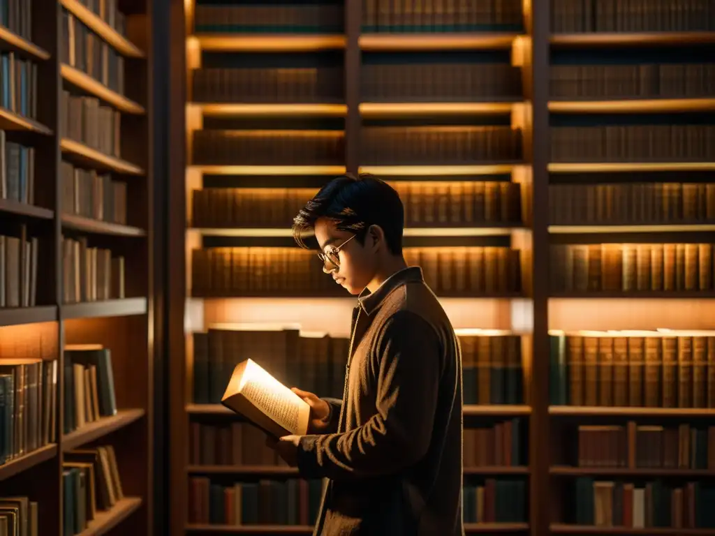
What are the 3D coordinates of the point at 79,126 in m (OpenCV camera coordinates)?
(-0.97, -0.49, 2.77)

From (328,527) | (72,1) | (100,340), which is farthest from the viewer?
(100,340)

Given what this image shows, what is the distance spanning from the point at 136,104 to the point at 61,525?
1.65 m

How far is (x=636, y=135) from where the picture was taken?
133 inches

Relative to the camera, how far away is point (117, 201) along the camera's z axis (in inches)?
124

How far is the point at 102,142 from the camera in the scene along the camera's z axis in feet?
9.86

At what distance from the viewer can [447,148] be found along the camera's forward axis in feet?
11.2

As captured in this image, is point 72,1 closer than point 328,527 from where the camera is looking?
No

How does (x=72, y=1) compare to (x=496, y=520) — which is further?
(x=496, y=520)

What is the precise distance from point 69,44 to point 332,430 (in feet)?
5.37

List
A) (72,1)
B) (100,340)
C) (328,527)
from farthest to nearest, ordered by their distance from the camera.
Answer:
1. (100,340)
2. (72,1)
3. (328,527)

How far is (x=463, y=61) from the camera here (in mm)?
3738

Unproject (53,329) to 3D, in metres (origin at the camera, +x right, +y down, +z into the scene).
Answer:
(-0.94, 0.19, 2.43)

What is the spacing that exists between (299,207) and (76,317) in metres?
1.14

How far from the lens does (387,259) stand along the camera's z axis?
1.62m

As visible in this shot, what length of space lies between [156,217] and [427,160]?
1250 millimetres

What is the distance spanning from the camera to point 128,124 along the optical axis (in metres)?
3.29

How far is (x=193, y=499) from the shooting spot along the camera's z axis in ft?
11.3

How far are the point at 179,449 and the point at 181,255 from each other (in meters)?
0.83

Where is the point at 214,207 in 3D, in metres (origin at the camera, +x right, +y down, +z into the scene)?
(-0.62, -0.26, 3.44)

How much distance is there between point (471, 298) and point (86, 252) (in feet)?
5.38

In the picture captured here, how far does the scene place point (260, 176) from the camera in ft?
12.5

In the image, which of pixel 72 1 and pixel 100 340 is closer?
pixel 72 1
